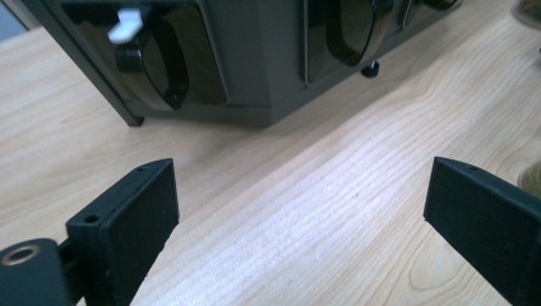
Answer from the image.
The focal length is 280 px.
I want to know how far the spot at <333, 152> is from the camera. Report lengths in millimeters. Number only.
217

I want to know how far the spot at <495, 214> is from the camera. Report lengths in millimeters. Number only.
70

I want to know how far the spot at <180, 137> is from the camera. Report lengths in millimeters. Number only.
243

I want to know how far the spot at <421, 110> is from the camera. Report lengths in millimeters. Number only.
231

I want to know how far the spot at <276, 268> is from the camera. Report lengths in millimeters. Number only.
176

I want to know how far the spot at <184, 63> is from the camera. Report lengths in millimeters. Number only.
175

